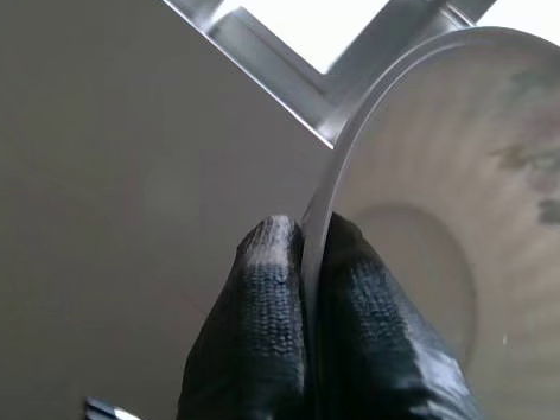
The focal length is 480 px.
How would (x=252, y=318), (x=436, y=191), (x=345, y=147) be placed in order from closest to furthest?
(x=252, y=318) < (x=345, y=147) < (x=436, y=191)

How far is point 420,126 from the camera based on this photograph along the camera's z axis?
0.14 meters

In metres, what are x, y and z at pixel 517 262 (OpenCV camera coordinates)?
(0.077, 0.017, 0.161)

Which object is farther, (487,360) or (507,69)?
(487,360)

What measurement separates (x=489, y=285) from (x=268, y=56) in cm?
47.6

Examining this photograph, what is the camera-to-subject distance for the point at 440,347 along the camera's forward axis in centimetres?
6.3

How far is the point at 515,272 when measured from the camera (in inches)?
6.37

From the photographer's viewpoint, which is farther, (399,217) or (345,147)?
(399,217)

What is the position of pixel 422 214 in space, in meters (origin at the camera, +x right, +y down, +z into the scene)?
(0.045, 0.001, 0.154)

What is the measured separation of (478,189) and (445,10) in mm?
493

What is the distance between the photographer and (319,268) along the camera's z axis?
77 millimetres

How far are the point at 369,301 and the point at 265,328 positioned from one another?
15 millimetres

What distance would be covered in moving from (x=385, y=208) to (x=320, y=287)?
81 millimetres

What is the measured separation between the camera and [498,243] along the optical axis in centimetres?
16.1

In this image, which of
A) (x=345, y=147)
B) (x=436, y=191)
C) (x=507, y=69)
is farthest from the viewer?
(x=436, y=191)

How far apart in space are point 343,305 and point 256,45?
0.56 metres

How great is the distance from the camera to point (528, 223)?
0.518 feet

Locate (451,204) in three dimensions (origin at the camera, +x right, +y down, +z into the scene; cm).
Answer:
(5.4, -0.2, 15.6)

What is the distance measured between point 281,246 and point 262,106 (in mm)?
444

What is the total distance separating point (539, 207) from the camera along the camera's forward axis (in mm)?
156

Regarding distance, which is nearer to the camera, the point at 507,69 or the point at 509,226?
the point at 507,69

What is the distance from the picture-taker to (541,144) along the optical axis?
0.15 meters

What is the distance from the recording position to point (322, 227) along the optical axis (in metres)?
0.08
